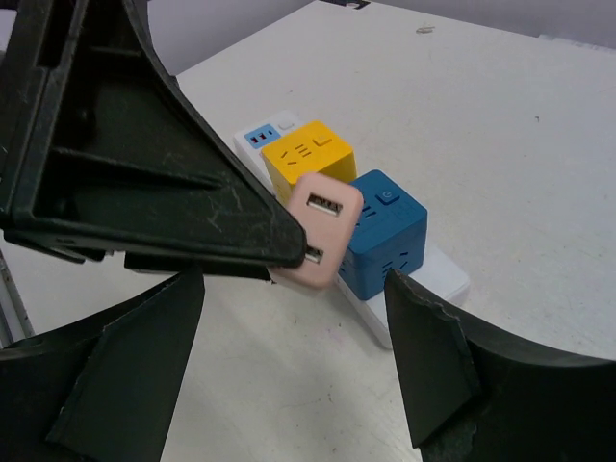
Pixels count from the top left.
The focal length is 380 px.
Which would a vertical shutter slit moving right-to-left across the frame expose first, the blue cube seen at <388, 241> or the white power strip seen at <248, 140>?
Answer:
the blue cube
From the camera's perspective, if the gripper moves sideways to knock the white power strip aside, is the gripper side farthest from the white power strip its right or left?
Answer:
right
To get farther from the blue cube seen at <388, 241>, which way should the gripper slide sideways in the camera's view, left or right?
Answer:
left
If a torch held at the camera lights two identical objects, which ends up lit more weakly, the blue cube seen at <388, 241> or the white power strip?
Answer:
the white power strip
